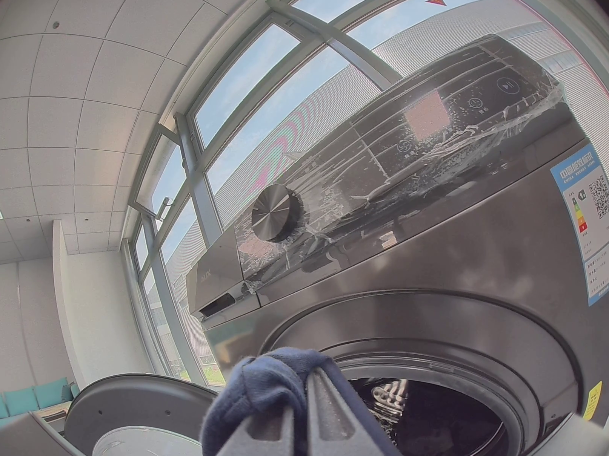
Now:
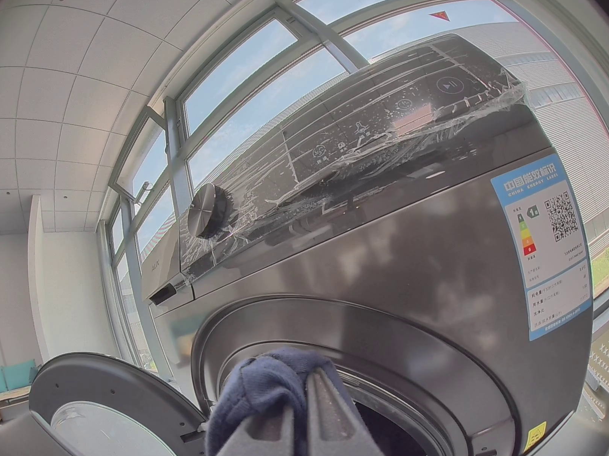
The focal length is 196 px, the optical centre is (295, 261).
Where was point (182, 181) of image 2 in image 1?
[202, 193]
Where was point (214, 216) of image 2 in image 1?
[289, 217]
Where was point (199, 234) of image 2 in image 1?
[271, 237]
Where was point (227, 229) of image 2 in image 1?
[305, 230]
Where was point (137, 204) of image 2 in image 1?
[159, 220]
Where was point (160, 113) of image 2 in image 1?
[172, 129]
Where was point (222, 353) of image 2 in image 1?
hidden
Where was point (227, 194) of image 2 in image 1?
[296, 195]
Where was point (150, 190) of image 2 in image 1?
[171, 205]
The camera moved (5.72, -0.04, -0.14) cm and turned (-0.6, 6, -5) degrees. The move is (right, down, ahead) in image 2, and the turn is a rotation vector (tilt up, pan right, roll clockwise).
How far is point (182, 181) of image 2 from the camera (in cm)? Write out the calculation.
Match in image 1: (202, 193)
Lens distortion: too large to triangulate
Estimated depth ≈ 140.4 cm
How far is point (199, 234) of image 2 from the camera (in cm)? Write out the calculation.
Match in image 1: (271, 237)
Lens distortion: too large to triangulate
Estimated depth ≈ 18.5 cm
